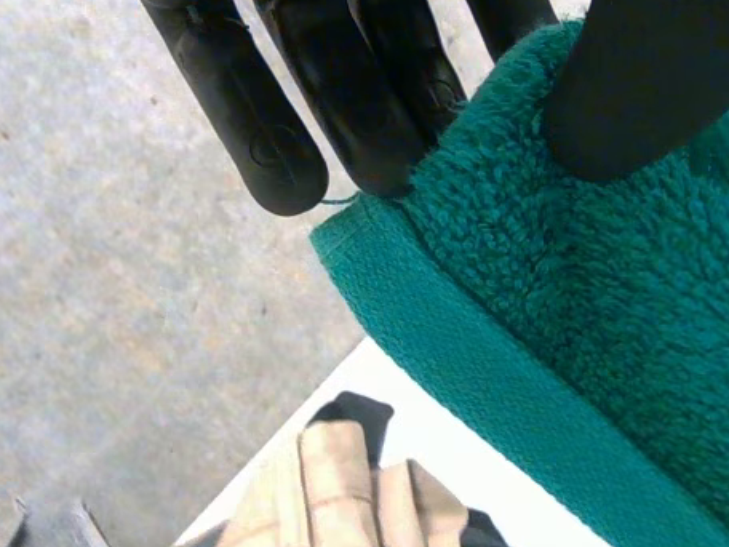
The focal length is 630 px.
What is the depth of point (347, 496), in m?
0.273
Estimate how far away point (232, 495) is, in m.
0.608
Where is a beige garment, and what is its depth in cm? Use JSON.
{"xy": [344, 517], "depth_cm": 26.6}
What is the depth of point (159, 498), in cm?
61.0
